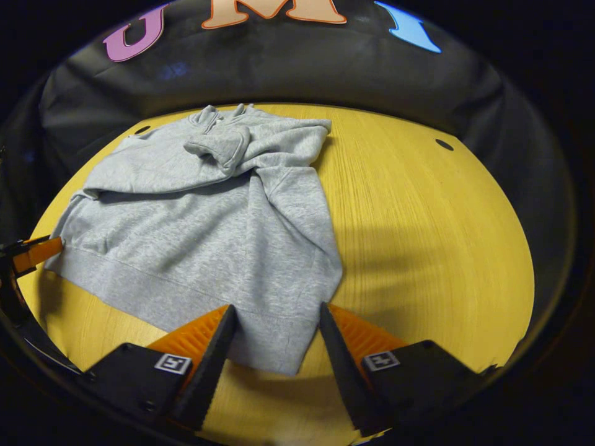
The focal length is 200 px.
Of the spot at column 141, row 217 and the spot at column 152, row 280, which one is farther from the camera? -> The farther one is the spot at column 141, row 217.
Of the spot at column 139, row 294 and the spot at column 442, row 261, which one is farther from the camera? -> The farther one is the spot at column 442, row 261.
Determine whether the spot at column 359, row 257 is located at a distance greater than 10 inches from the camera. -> Nope.
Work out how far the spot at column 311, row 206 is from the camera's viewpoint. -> That's 7.9 inches.
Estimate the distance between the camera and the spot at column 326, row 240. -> 7.1 inches.
